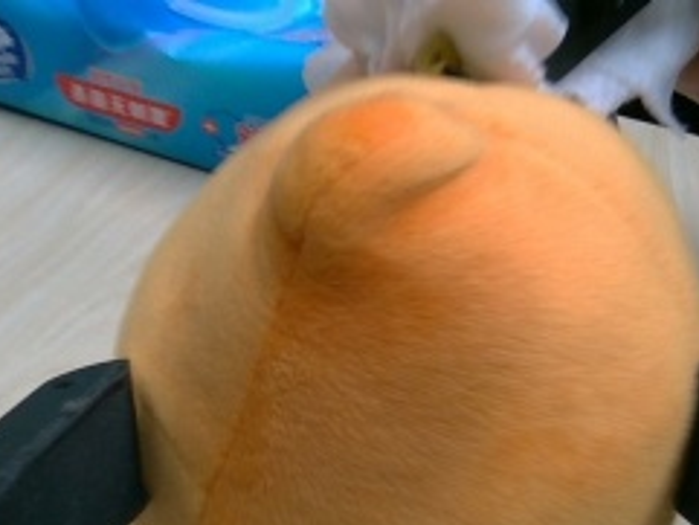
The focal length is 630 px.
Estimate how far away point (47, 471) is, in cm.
6.8
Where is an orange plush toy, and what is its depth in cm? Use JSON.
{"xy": [416, 337], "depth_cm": 7.4}
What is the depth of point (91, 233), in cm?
24.5
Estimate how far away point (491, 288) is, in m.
0.073
